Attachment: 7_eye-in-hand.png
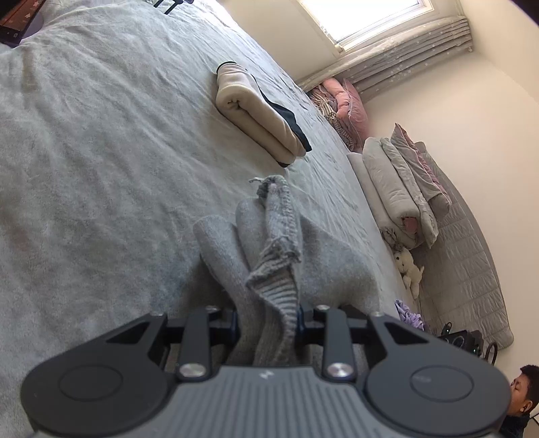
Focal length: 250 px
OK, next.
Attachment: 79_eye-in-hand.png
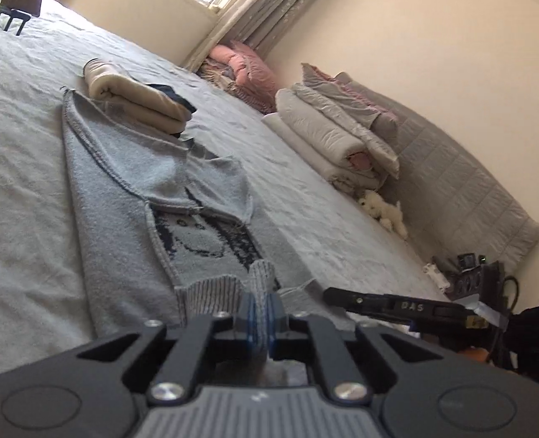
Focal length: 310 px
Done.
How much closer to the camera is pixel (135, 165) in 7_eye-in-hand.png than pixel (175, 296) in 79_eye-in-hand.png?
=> 34mm
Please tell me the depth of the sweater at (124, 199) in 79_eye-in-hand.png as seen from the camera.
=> 263mm
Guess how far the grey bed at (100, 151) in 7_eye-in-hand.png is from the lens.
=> 154mm
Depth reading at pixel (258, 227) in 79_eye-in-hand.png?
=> 432mm
